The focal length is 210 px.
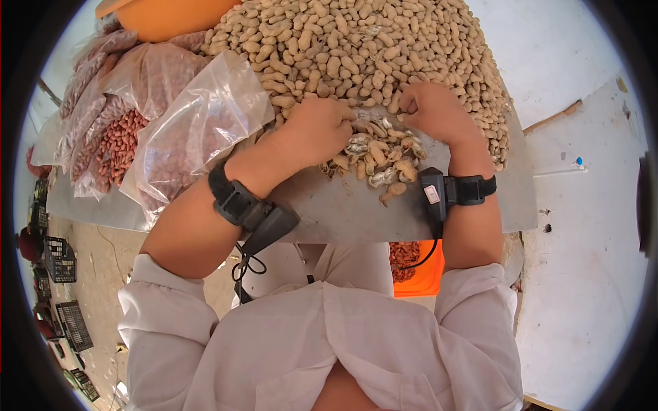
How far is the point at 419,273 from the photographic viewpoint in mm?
1010

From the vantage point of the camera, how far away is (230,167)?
18.2 centimetres

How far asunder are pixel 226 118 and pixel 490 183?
313 mm

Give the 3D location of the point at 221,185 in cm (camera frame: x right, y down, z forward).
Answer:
(-10.4, -1.8, 17.6)

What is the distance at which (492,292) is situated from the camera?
191mm

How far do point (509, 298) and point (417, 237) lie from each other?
16.5cm

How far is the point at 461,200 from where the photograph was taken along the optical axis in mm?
226

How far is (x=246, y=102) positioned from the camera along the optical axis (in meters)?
0.244

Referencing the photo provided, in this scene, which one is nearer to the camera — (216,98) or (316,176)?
(216,98)

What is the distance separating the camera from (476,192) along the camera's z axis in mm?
211

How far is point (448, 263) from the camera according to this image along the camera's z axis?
27.3 centimetres

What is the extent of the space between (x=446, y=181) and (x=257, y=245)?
242mm

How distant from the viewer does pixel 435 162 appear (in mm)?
298

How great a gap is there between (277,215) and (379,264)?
1.355 ft

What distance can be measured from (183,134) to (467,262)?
1.278ft

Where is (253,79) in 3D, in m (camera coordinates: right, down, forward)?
(-0.105, -0.166, 0.227)

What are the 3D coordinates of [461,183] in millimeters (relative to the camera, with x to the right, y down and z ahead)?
(154, -26, 219)

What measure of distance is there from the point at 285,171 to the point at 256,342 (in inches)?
6.88

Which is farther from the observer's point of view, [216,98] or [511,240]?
[511,240]

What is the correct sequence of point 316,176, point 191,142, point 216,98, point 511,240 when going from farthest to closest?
point 511,240
point 316,176
point 191,142
point 216,98

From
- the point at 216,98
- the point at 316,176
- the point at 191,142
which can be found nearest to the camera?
the point at 216,98

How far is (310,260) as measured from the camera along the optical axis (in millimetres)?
990
